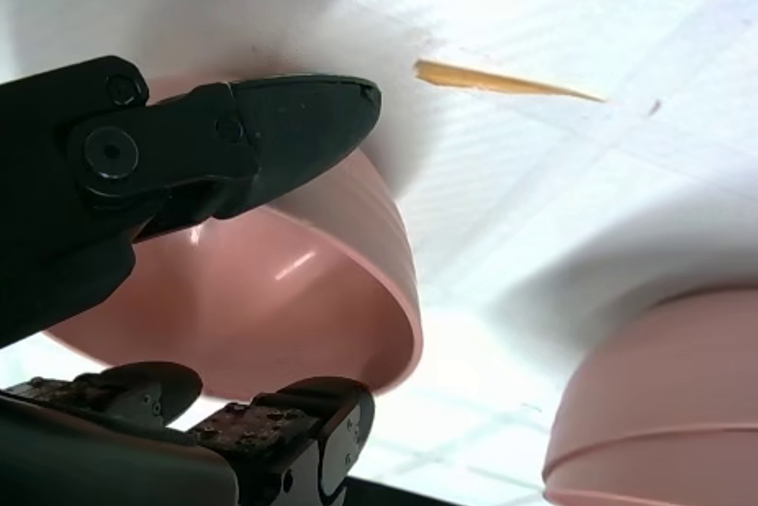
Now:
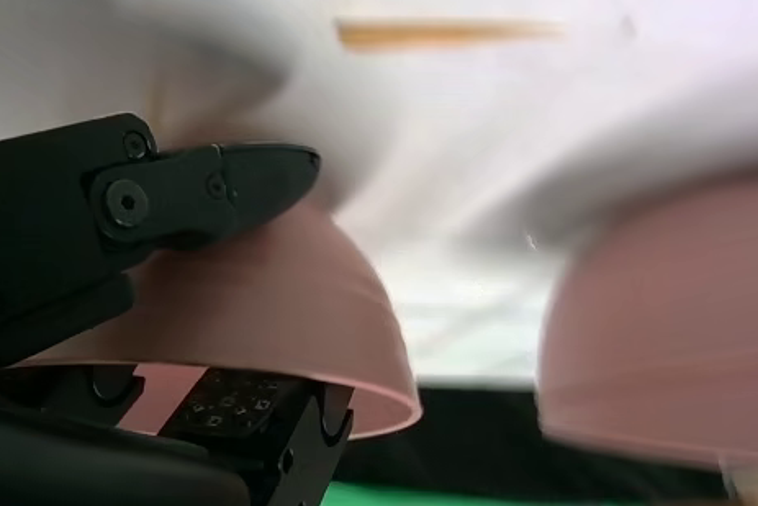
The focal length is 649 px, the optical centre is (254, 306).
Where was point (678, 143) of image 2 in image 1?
[702, 242]
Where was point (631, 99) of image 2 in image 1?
[660, 183]
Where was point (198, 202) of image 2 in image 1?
moved
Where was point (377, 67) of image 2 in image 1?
[445, 105]
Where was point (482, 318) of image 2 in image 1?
[501, 423]
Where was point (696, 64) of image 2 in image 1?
[719, 157]
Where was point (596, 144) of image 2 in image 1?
[627, 228]
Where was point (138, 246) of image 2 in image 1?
on the gripper
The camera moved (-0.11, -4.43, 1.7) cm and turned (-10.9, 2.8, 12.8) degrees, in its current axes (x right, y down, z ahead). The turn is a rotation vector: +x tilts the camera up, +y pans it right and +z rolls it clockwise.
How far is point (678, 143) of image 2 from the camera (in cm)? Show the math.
Same point in image 1: (702, 242)
Lens distortion: small
Corrected for the turn = (702, 242) rotated by (10.9, -2.8, -12.8) degrees = (639, 20)
Parallax in y = 20 - 143 = -123 px
Pixels from centre = 20 - 306 = -286 px
Depth = (focal length · move down - pixels from centre · move ahead) / parallax = (649 · (-4.43) - (-286) · 1.7) / (-123) = (-2875.07 - (-486.2)) / (-123) = -2388.87 / (-123) = 19.4 cm
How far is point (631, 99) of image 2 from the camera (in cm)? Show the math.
Same point in image 1: (660, 183)
Lens distortion: small
Corrected for the turn = (660, 183) rotated by (10.9, -2.8, -12.8) degrees = (591, -34)
Parallax in y = -34 - 99 = -133 px
Pixels from centre = -34 - 306 = -340 px
Depth = (focal length · move down - pixels from centre · move ahead) / parallax = (649 · (-4.43) - (-340) · 1.7) / (-133) = (-2875.07 - (-578)) / (-133) = -2297.07 / (-133) = 17.3 cm
